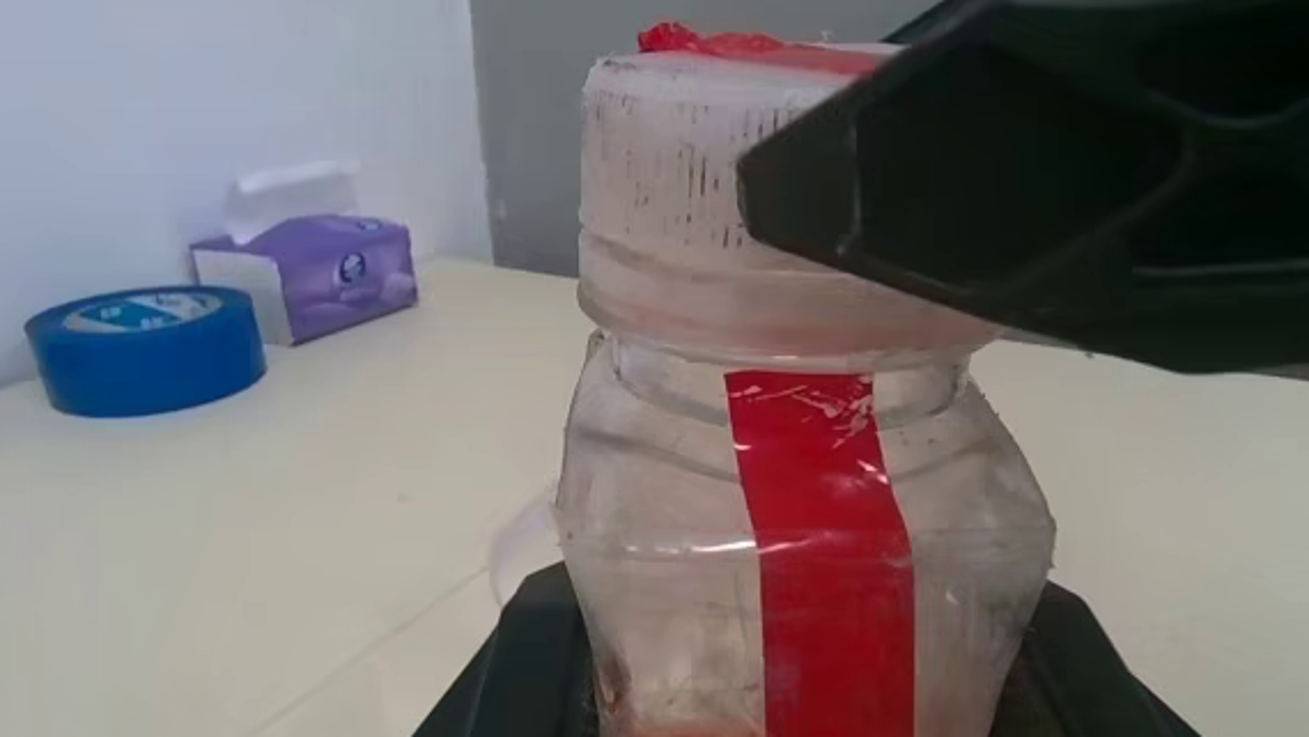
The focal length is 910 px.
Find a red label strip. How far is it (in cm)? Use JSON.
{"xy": [832, 536], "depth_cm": 6.2}
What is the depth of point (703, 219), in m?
0.061
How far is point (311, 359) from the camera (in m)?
0.590
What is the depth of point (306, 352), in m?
0.605
